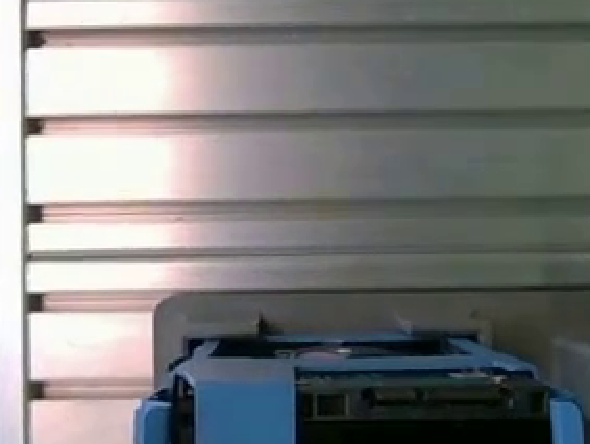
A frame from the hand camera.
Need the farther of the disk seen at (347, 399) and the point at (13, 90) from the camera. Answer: The point at (13, 90), I'd say.
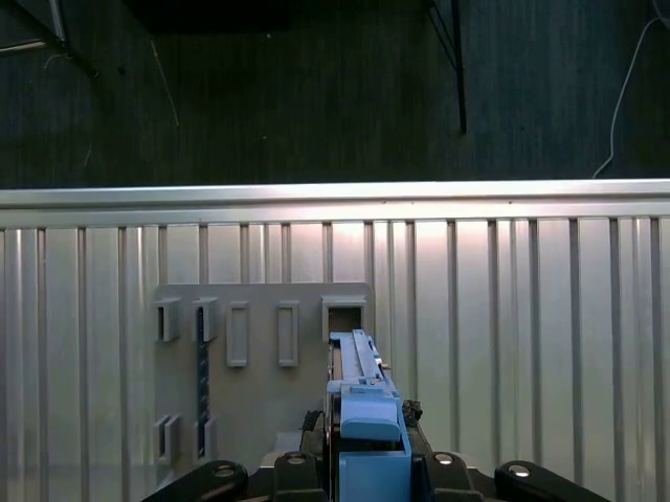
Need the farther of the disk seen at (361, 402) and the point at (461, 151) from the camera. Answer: The point at (461, 151), I'd say.
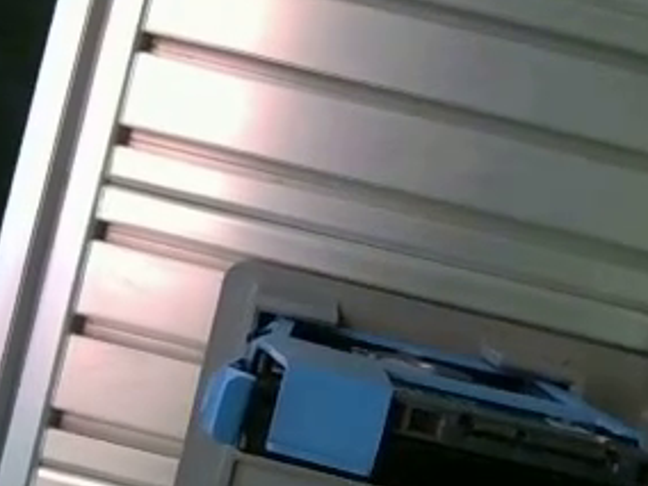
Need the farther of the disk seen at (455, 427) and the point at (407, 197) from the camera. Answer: The point at (407, 197), I'd say.
